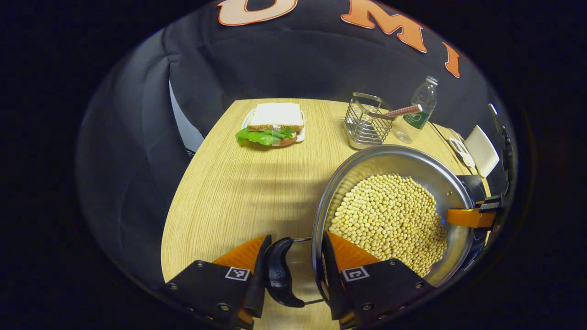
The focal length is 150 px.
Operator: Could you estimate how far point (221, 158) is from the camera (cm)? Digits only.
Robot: 27.1
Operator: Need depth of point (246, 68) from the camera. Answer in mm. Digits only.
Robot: 344
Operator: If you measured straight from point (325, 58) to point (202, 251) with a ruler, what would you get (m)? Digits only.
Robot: 0.574
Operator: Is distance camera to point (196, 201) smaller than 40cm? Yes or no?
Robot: yes
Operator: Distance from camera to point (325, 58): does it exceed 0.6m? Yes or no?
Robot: no
